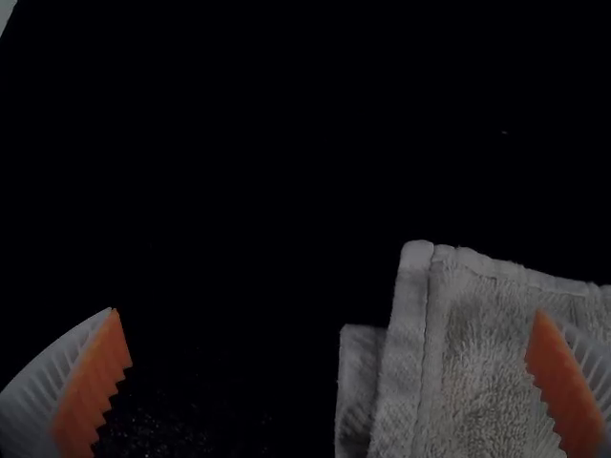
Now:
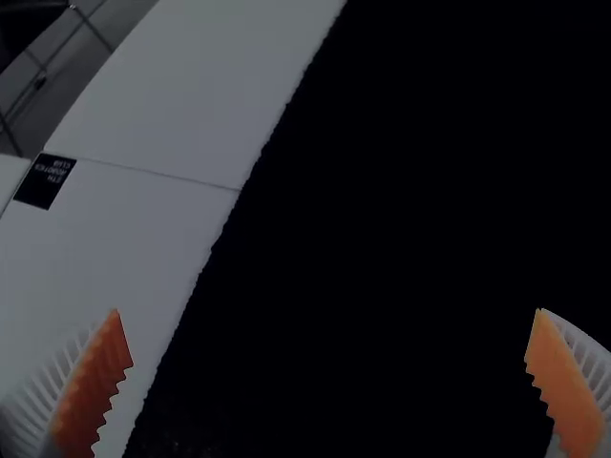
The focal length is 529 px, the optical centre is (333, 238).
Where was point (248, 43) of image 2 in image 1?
out of view
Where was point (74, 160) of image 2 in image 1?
out of view
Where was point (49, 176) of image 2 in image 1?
out of view
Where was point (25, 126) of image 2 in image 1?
out of view
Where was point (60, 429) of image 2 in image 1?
on the gripper
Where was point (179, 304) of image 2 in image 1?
out of view
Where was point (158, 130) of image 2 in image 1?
out of view
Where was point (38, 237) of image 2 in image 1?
out of view
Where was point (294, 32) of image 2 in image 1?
out of view
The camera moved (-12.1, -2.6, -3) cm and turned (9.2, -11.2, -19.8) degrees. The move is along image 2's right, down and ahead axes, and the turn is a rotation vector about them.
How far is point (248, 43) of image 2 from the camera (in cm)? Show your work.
Match in image 1: out of view, so can't triangulate
Depth ~ 41.6 cm
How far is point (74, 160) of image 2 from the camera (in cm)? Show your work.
Match in image 1: out of view, so can't triangulate
Depth ~ 36.2 cm
